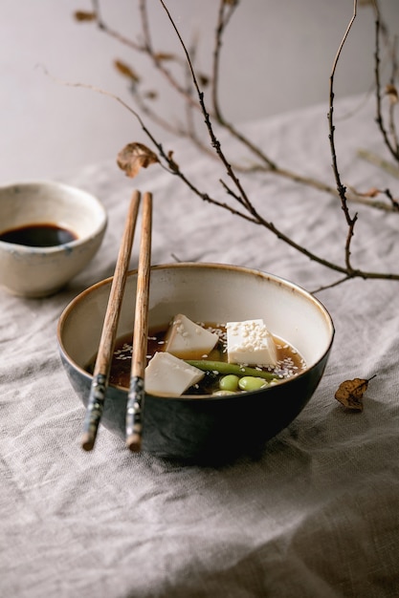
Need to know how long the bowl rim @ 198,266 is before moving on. 17.0 centimeters
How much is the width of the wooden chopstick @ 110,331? 0.7 centimeters
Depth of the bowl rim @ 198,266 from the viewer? 70.7 centimeters
